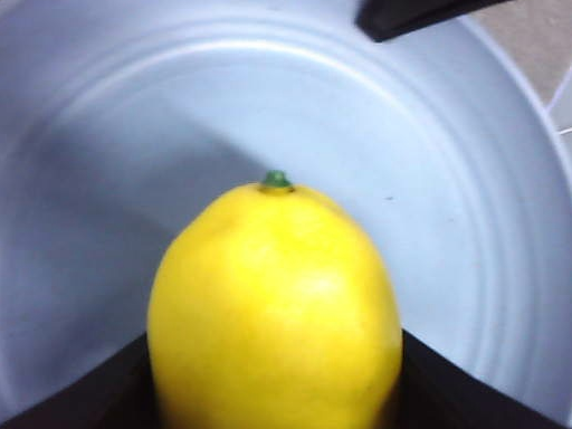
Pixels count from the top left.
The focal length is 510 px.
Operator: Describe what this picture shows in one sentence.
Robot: A close-up, slightly blurry view from above shows a bright yellow fruit in front of a round, bluish-grey vessel, with dark parts at the edges of the frame.
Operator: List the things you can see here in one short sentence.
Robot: A yellow fruit with a green stem tip, a round bluish-grey dish or pan, and dark gripper parts at the edges.
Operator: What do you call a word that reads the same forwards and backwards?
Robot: A palindrome
Operator: How much further away from here is the spot at pixel (473, 39) than the lemon at (274, 339), in millimeters? No need to be exact.
Robot: About 124 mm.
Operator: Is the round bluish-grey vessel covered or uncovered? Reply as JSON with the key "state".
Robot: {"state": "uncovered"}
